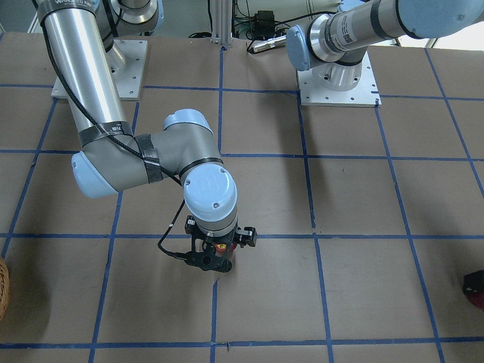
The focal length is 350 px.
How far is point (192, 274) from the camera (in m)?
0.801
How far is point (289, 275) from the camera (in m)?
0.814
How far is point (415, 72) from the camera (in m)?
1.163
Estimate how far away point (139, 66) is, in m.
1.112
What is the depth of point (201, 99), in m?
1.069
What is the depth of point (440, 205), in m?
0.923
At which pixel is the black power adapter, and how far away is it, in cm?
(263, 22), 222.7 cm
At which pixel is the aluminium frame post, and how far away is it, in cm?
(222, 12), 109.4 cm
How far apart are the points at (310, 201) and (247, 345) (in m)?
0.379
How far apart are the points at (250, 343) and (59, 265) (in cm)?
46.4
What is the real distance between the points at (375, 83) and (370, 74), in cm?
3.8
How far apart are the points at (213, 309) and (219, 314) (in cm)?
1.6
